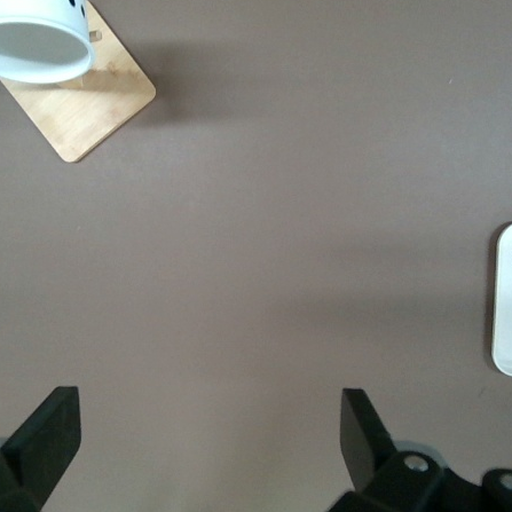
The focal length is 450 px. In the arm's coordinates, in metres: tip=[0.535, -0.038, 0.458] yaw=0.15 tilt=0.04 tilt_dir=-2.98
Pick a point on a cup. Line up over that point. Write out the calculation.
Cup: at (4, 33)
Where the gripper would land: (243, 258)
Offset right in the picture ≈ -0.168 m
Offset up in the picture ≈ 0.207 m
Picture right, in the arm's axes = (cos(yaw), sin(yaw)) = (cos(0.15), sin(0.15)) = (0.989, 0.149)
Picture up, in the arm's axes = (-sin(yaw), cos(yaw)) = (-0.149, 0.989)
Move = offset right · picture right + offset up · picture up = -0.168 · (0.989, 0.149) + 0.207 · (-0.149, 0.989) = (-0.197, 0.180) m
Target = tip + move = (0.535, -0.038) + (-0.197, 0.180) = (0.338, 0.142) m
Distance to move = √((-0.197)² + 0.180²) = 0.267 m
Lined up before moving (within 0.02 m)? 0.267 ≥ 0.02, so no
